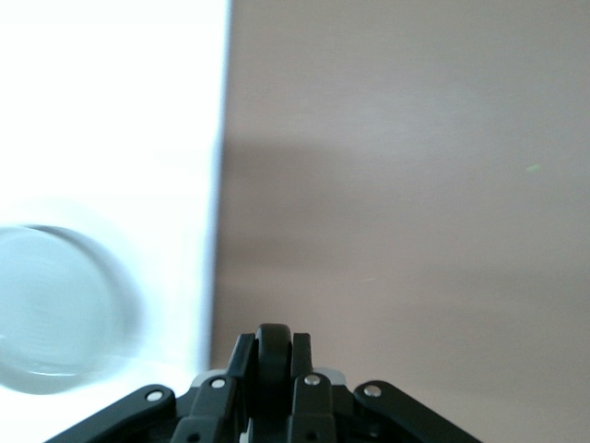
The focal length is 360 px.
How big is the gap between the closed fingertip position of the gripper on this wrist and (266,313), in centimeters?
19.9

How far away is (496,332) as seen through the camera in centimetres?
34.8

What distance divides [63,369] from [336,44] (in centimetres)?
42.9

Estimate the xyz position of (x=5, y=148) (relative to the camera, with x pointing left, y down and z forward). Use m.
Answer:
(0.280, -0.072, 0.338)

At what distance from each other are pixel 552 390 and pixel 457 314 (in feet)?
0.426

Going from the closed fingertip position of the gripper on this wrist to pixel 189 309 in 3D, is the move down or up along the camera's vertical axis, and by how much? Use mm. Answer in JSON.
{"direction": "down", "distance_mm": 29}

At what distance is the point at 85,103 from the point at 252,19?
0.558 feet

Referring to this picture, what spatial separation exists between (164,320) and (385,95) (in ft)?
1.005

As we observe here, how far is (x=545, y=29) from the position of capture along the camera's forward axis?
28.9cm

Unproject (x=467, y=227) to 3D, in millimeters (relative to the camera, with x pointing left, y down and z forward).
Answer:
(-158, 4, 328)

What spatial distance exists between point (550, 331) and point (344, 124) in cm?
28.4

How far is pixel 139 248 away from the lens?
352 millimetres

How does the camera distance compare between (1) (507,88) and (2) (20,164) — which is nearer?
(1) (507,88)

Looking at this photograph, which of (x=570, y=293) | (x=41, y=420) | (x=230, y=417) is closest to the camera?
(x=230, y=417)

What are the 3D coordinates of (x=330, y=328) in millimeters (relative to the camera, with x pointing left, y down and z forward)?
(-33, 106, 359)

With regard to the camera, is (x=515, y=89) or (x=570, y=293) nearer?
(x=515, y=89)

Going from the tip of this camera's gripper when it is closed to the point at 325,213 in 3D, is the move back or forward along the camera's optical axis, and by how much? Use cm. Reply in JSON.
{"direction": "forward", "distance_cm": 17.0}

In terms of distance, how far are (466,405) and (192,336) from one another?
0.293m

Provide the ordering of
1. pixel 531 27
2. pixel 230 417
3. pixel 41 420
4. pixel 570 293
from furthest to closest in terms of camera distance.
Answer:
pixel 41 420 > pixel 570 293 > pixel 531 27 > pixel 230 417

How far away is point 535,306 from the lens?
34.0 cm

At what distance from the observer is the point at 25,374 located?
0.383 meters

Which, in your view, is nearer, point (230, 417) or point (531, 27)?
point (230, 417)

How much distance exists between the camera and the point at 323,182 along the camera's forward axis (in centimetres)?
32.8

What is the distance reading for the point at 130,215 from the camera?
13.58 inches

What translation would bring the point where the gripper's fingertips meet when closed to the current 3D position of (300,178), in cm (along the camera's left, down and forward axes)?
(-1.4, -10.0, 16.4)

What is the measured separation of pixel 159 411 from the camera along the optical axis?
0.104m

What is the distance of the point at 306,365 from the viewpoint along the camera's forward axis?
13.0cm
